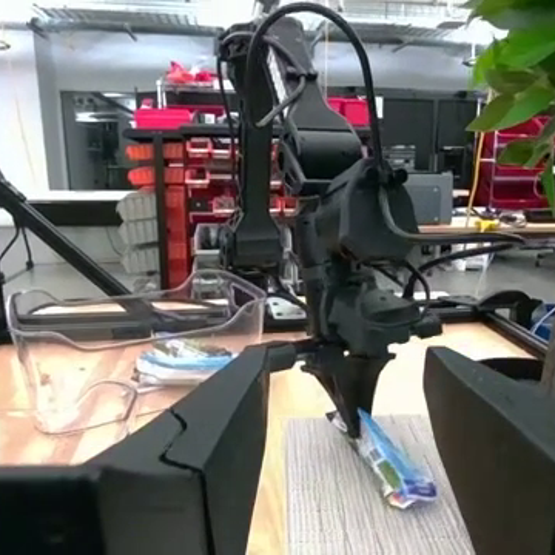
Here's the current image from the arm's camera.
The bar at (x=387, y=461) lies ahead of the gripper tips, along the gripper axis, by 23.0 cm.
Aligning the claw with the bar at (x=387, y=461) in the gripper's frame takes 6.0 cm to the right and 22.4 cm down.
